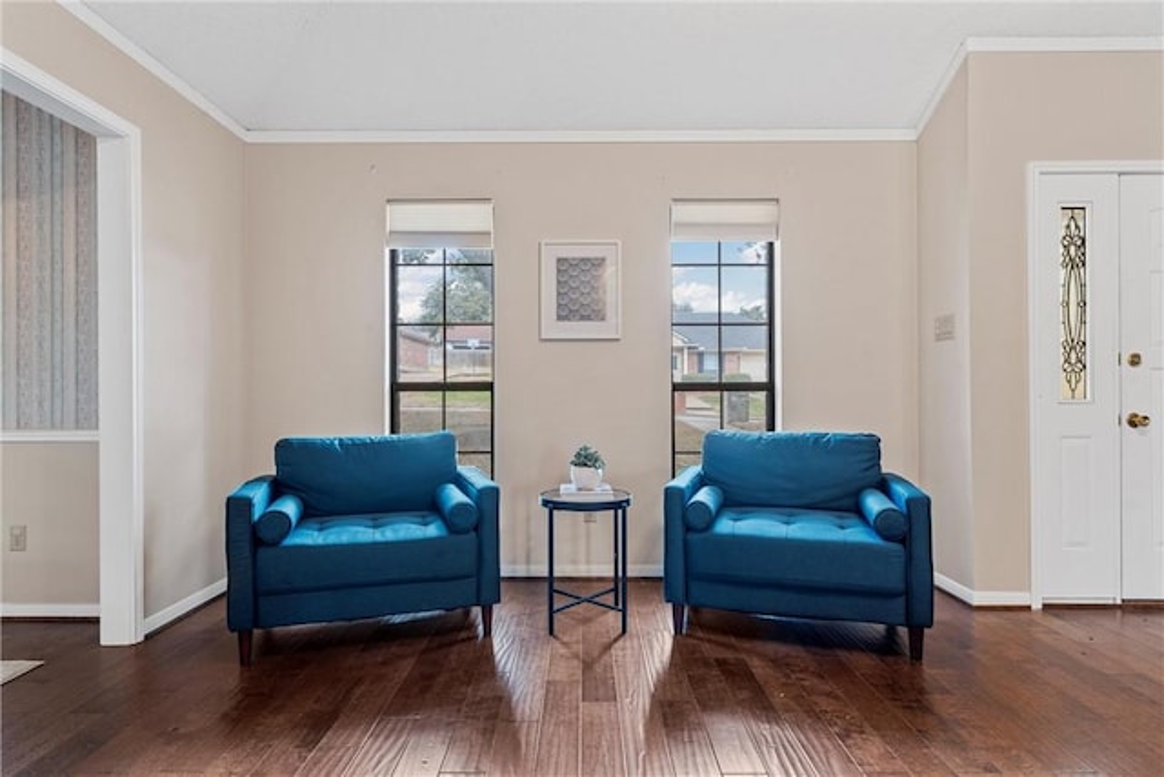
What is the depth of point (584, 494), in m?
3.486
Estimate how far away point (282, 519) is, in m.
2.918
